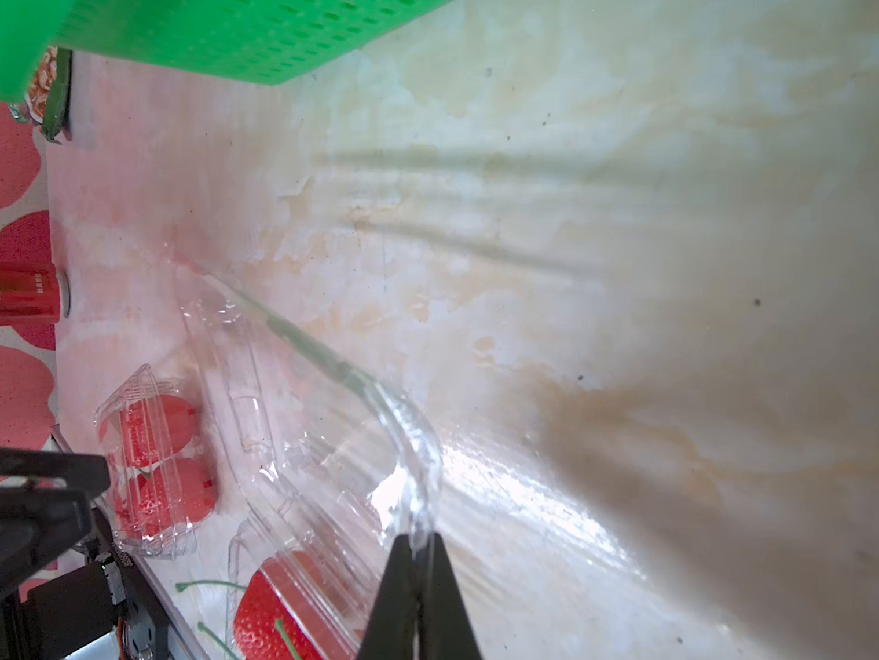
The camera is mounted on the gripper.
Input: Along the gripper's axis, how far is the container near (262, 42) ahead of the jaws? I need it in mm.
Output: Roughly 91 mm.
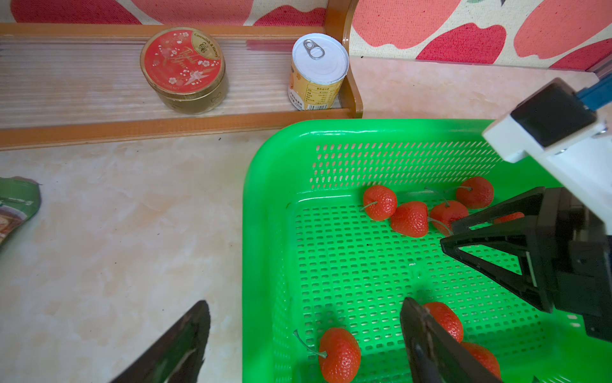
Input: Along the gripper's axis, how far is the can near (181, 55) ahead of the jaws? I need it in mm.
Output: Roughly 250 mm.
